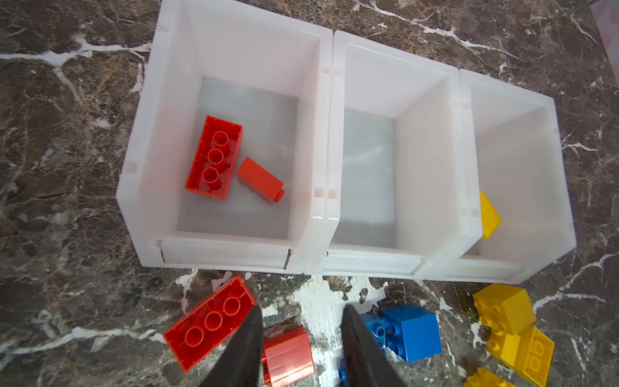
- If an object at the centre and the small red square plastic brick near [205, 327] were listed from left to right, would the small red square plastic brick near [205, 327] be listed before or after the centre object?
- before
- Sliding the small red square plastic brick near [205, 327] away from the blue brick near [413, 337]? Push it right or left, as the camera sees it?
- left
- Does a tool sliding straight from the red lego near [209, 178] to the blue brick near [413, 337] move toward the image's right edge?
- yes
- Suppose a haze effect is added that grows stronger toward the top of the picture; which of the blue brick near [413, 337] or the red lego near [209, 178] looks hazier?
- the red lego
